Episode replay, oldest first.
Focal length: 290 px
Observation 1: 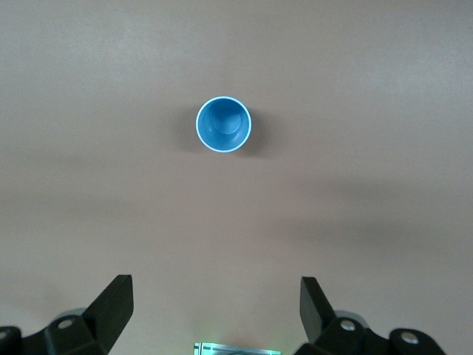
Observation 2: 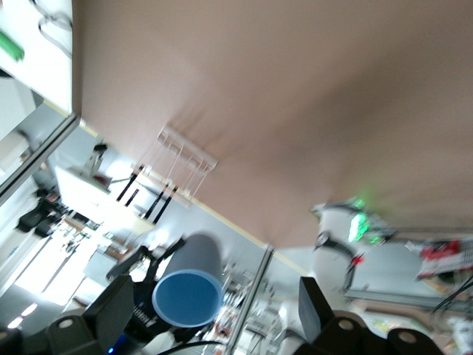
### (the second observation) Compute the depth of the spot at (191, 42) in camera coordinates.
approximately 0.642 m

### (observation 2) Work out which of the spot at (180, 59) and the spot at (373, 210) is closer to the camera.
the spot at (180, 59)

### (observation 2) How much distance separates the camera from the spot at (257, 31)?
approximately 0.552 m

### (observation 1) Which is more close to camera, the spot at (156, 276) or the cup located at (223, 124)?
the cup located at (223, 124)

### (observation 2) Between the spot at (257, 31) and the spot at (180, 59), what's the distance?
approximately 0.232 m

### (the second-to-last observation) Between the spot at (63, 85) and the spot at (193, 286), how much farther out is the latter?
approximately 0.089 m

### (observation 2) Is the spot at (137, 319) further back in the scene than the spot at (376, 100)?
no

